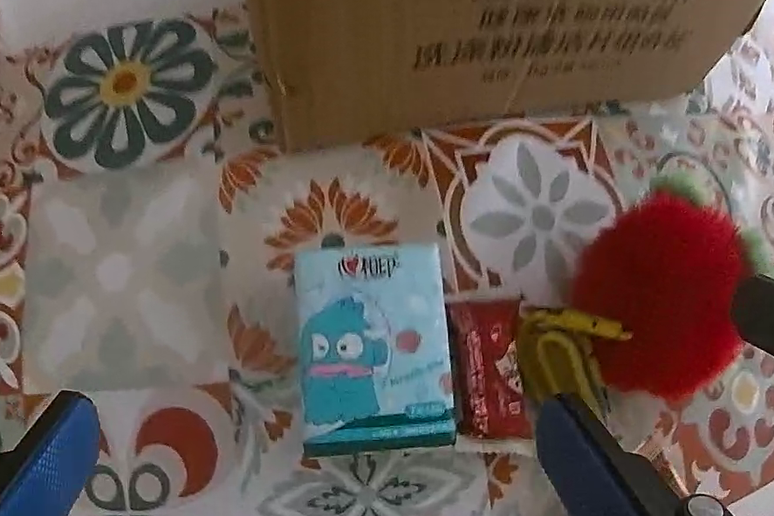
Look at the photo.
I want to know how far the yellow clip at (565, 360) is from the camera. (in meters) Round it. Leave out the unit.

0.18

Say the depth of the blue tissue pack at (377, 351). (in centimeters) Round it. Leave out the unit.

17

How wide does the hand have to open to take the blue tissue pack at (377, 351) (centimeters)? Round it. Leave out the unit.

5

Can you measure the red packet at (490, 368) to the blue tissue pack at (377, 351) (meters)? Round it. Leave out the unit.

0.04

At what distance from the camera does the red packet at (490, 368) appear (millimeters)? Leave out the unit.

181

